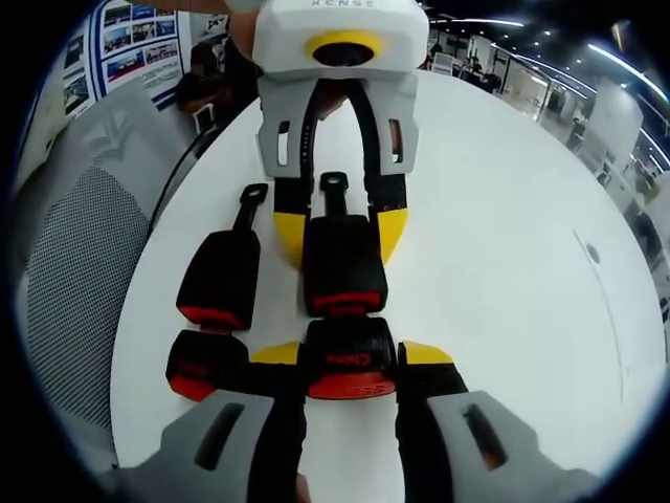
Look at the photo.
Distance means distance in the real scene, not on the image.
Q: For the log: distance between point (158, 298) and point (385, 168)? Round it.
A: 21 centimeters
Q: What's the 3D distance point (528, 269) to point (300, 117)? Round it.
A: 25 centimeters
Q: Camera-to-point (158, 298) range? Round it.
A: 14 centimeters
Q: what is distance between point (445, 374) and point (441, 311)
Round it.
A: 8 centimeters
Q: How far is point (385, 168) from me, looking through this camera? Round it.
A: 12 centimeters
Q: How far does the camera sit from point (441, 311)? Round it.
A: 15 centimeters
Q: How far away from the viewer does point (300, 117) sit? Round it.
A: 10 centimeters
